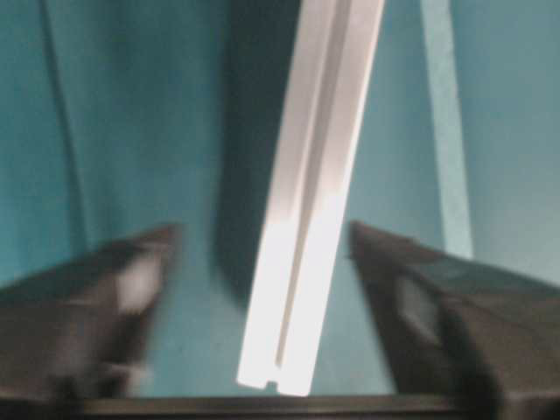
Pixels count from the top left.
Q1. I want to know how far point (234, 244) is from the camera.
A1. around 28.2 centimeters

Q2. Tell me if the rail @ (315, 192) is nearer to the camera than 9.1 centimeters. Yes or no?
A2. no

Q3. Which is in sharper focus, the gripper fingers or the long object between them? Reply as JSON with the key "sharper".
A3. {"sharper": "long object"}

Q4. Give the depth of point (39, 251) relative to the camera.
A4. around 29.5 centimeters

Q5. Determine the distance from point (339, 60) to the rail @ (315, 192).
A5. around 5.0 centimeters

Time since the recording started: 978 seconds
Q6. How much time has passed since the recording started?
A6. 978 seconds

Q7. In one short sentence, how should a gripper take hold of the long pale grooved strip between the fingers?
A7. Close the fingers gently on its two long sides, keeping them square to its length.

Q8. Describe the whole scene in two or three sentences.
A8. A long, pale, grooved strip lies at a slant on a teal surface. Two dark, blurry gripper fingers reach in from the lower left and lower right, on either side of it. A thinner light stripe runs down the right side, and a dark band crosses the bottom edge.

